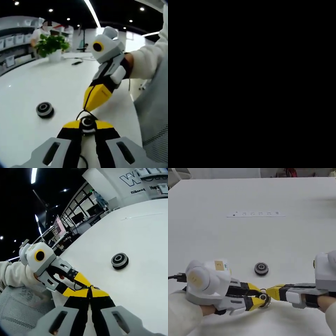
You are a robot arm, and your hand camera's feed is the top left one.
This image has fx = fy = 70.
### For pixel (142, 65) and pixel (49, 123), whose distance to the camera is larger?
Pixel (142, 65).

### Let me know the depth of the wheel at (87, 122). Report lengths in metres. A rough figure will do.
Approx. 0.12m.

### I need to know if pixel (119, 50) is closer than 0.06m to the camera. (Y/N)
N.

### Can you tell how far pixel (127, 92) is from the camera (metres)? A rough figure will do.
Approx. 0.23m.

